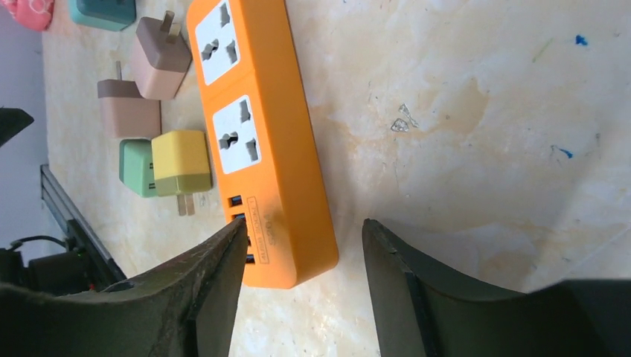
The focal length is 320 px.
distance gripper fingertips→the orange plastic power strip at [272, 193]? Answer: 0.8 in
